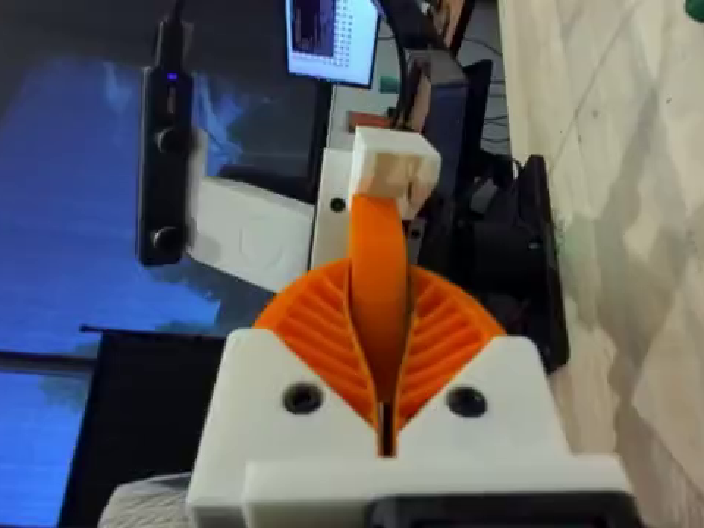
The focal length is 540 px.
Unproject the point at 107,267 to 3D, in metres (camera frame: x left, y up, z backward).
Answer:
(1.036, -0.015, -2.323)

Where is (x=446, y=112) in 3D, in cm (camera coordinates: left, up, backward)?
(-15.8, 25.4, -88.6)

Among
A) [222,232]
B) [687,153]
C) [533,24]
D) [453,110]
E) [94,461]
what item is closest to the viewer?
[687,153]

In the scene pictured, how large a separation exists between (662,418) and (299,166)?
231.2 cm

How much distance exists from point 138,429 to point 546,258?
182.8 cm

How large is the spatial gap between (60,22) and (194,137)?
2.688 m

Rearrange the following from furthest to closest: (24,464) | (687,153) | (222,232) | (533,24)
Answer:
(24,464), (533,24), (222,232), (687,153)

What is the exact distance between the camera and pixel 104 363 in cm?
198.5

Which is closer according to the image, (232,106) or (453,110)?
(453,110)

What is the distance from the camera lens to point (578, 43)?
442mm

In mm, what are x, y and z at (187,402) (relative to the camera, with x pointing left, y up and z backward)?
(589, -497, -1953)

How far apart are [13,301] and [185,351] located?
2.780 ft

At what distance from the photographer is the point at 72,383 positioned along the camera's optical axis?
2.237 metres

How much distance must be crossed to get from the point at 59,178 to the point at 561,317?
2461mm

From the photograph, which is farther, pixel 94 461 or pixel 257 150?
pixel 257 150

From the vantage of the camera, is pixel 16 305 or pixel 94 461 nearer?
pixel 94 461

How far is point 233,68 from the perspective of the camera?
256.7 cm

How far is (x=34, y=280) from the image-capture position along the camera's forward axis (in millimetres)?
2299

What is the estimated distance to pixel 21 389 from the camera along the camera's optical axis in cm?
222.5

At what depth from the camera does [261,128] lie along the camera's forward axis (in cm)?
252.9

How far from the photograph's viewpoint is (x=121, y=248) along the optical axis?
7.677 ft

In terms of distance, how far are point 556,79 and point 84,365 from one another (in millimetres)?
2263

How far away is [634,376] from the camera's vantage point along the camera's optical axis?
1.059 feet
